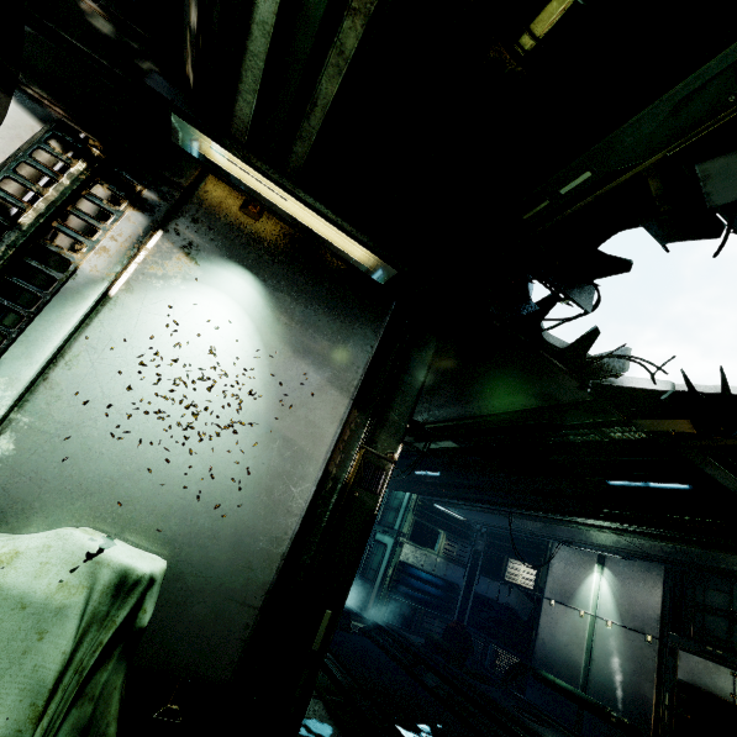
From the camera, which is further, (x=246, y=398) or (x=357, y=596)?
(x=357, y=596)

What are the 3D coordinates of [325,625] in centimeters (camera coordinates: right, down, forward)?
(-26, 155, 241)

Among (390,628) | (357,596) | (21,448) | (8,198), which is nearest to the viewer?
(21,448)

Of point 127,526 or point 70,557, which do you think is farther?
point 127,526

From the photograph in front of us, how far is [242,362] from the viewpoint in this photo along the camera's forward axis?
2510 mm

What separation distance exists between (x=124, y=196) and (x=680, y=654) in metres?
13.1

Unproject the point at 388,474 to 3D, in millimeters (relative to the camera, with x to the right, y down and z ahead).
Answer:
(143, 749, 2793)

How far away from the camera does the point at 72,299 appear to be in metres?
2.16

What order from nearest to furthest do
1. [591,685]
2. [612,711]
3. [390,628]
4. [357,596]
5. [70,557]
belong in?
[70,557]
[612,711]
[591,685]
[390,628]
[357,596]

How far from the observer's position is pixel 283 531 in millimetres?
2415

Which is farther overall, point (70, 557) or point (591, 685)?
point (591, 685)

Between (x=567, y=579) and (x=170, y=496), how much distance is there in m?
13.4

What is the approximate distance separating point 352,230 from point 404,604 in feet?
48.5

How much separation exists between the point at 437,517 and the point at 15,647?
15401 millimetres

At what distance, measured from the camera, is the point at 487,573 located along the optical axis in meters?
14.6

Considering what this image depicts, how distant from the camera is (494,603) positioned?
45.8ft

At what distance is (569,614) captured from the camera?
448 inches

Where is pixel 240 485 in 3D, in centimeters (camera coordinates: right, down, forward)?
(-76, 69, 236)

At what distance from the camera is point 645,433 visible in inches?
177

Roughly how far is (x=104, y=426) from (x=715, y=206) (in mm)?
3477

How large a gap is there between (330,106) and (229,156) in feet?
2.80

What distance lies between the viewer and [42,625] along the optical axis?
1381 millimetres

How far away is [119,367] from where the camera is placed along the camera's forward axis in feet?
7.26
